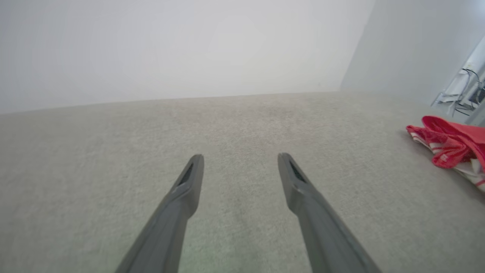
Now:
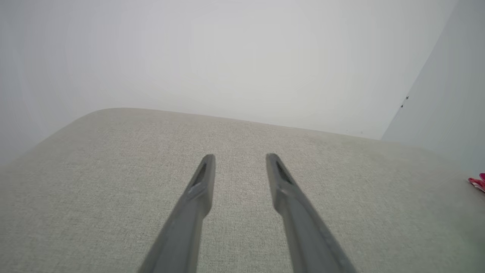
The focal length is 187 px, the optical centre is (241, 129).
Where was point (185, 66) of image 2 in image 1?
[45, 27]
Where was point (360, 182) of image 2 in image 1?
[359, 171]
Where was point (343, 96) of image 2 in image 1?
[297, 41]
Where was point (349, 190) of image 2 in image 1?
[351, 194]
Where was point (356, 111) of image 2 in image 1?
[313, 59]
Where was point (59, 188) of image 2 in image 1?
out of view
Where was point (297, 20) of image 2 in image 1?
out of view
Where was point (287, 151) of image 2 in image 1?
[239, 144]
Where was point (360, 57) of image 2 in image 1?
out of view
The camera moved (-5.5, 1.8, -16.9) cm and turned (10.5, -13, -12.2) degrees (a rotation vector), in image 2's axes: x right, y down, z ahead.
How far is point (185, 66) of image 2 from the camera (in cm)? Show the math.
Match in image 1: (45, 27)
Lens distortion: too large to triangulate
Depth ≈ 58.4 cm
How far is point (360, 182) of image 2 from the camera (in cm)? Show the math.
Match in image 1: (359, 171)
Lens distortion: small
With the camera's turn undone = (359, 171) rotated by (-10.5, 13, 12.2) degrees = (423, 259)
Shift in y = 259 - 182 = 77 px
Pixels from centre = 259 - 129 = 130 px
Depth = (focal length * move down - pixels from centre * move ahead) / shift = (187 * 1.8 - 130 * (-16.9)) / 77 = (336.6 - (-2197)) / 77 = 2533.6 / 77 = 32.9 cm
